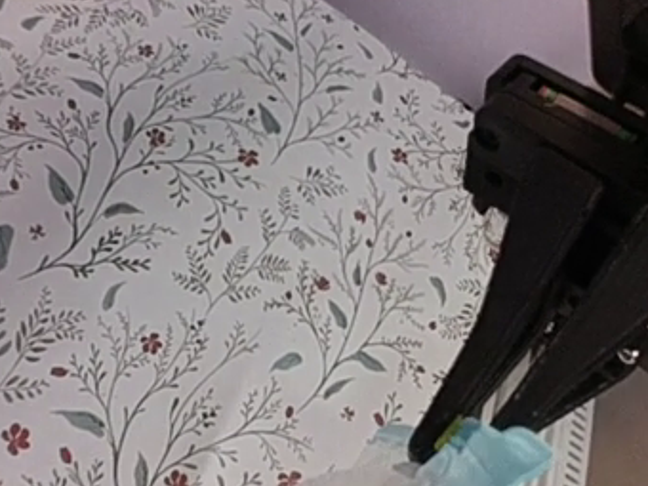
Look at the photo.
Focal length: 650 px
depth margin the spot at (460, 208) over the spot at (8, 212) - 23 cm.
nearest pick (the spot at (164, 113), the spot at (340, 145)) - The spot at (164, 113).
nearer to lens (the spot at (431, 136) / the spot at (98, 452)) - The spot at (98, 452).
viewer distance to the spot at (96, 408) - 35 cm.
